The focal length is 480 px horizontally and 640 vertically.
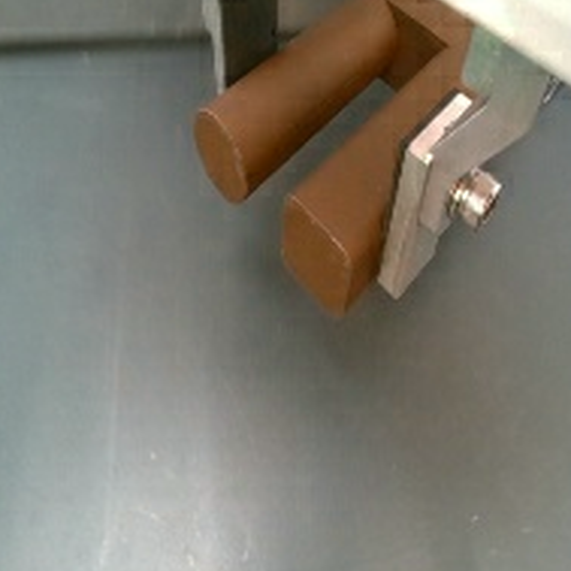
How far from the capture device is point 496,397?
168 mm

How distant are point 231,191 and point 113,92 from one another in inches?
4.30

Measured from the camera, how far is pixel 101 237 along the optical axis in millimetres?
192

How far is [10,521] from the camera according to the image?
14.7 cm

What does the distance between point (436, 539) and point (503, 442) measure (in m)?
0.036

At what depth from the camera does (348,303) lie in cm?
13.2

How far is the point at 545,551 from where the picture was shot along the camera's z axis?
148 mm

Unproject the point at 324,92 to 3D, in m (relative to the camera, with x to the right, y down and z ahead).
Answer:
(0.014, -0.050, 0.162)

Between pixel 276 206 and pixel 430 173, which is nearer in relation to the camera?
pixel 430 173

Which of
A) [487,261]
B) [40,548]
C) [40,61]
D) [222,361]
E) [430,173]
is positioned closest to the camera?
[430,173]

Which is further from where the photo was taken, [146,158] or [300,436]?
[146,158]

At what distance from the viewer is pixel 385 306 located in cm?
18.2

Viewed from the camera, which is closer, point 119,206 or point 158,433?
point 158,433

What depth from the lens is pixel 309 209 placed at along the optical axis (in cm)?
12.8

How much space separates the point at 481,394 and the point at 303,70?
0.346 feet

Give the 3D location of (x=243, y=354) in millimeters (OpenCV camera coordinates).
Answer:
(-15, 19, 172)

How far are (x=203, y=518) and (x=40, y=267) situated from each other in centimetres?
9.9

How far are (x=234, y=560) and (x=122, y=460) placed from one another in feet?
0.144

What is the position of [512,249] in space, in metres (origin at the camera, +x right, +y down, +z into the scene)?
(0.094, -0.011, 0.196)

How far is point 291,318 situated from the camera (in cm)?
17.9

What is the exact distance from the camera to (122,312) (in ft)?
0.584

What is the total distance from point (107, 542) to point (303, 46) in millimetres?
137

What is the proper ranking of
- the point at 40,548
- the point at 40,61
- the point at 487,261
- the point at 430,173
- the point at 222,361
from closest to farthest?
the point at 430,173
the point at 40,548
the point at 222,361
the point at 487,261
the point at 40,61
